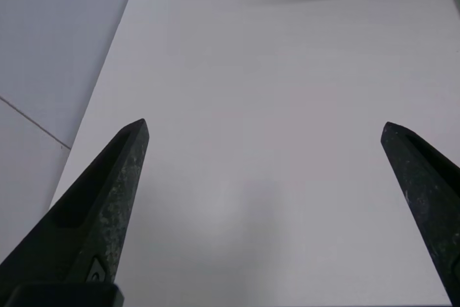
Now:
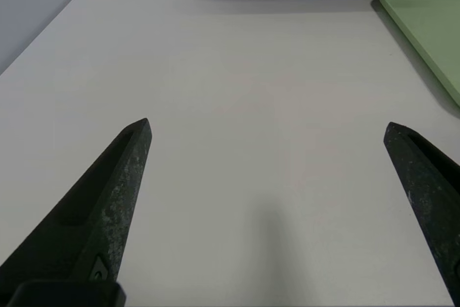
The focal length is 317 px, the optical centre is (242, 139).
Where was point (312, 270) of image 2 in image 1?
[363, 297]
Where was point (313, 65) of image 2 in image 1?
[370, 71]
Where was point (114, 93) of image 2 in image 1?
[185, 115]
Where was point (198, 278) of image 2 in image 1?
[273, 299]
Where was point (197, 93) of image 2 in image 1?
[259, 112]
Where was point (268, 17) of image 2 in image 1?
[323, 3]
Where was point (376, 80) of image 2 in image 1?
[438, 88]
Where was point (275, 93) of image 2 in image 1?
[332, 110]
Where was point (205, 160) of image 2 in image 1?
[271, 189]
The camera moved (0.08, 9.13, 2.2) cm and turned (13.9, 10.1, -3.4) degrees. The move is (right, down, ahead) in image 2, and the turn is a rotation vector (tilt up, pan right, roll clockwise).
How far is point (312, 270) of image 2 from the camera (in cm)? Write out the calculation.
In image 1: (363, 297)
Lens distortion: small
Corrected for the turn = (363, 297) rotated by (-13.9, -10.1, 3.4) degrees = (304, 403)
Shift in y = 403 - 270 = 133 px
Pixels from centre = 403 - 139 = 264 px
Depth = (focal length * move down - pixels from centre * move ahead) / shift = (317 * 9.13 - 264 * 2.2) / 133 = (2894.21 - 580.8) / 133 = 2313.41 / 133 = 17.4 cm
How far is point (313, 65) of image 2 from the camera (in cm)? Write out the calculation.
In image 1: (370, 71)
Lens distortion: small
Corrected for the turn = (370, 71) rotated by (-13.9, -10.1, 3.4) degrees = (308, 156)
Shift in y = 156 - 65 = 91 px
Pixels from centre = 156 - 139 = 17 px
Depth = (focal length * move down - pixels from centre * move ahead) / shift = (317 * 9.13 - 17 * 2.2) / 91 = (2894.21 - 37.4) / 91 = 2856.81 / 91 = 31.4 cm
